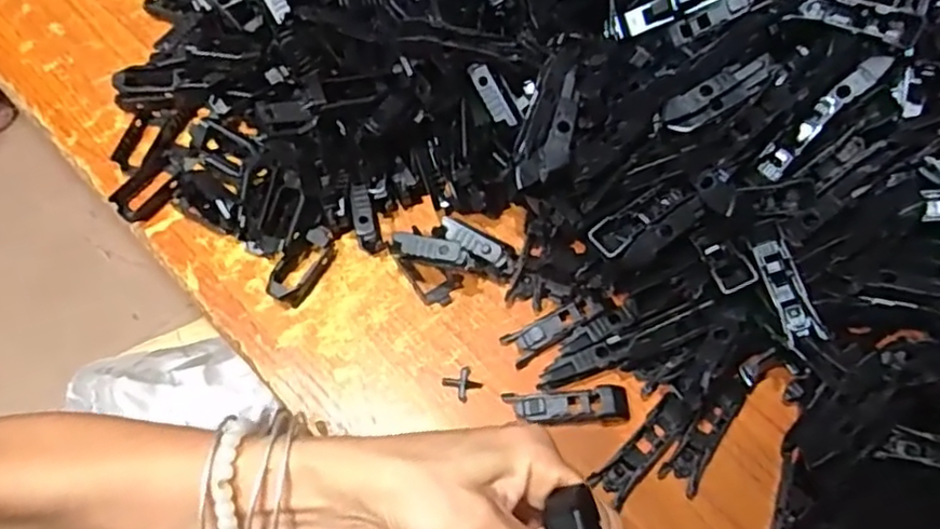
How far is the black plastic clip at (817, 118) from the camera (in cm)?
39.4
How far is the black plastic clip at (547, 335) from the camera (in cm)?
40.3
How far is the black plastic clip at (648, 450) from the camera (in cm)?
37.5
